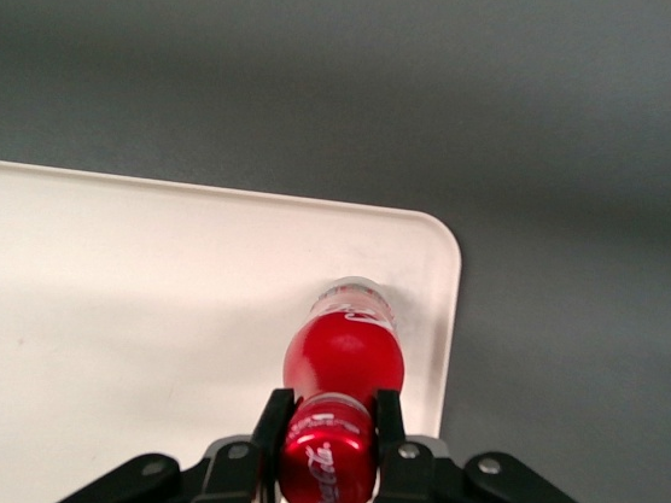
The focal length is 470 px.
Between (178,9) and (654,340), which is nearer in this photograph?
(654,340)

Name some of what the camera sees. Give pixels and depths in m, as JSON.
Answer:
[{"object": "red cap", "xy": [328, 471], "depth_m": 0.118}]

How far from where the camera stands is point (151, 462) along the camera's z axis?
0.358 ft

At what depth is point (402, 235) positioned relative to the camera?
31.9 cm

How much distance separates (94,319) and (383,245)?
0.210 m

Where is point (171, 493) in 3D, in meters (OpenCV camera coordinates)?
(-0.036, 0.054, 0.104)

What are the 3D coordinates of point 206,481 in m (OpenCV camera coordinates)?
(-0.028, 0.050, 0.100)

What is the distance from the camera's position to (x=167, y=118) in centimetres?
33.5

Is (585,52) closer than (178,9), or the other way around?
(585,52)

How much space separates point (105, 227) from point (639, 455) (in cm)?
40.5

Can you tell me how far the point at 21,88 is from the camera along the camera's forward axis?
344 millimetres

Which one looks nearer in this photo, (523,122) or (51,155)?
(523,122)

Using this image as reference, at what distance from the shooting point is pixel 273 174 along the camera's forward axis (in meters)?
0.328

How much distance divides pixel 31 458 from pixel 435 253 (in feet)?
1.051

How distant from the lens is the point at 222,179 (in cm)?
33.0

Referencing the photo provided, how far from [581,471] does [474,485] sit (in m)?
0.275

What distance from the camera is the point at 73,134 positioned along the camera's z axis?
341mm

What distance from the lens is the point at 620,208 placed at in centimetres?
31.1
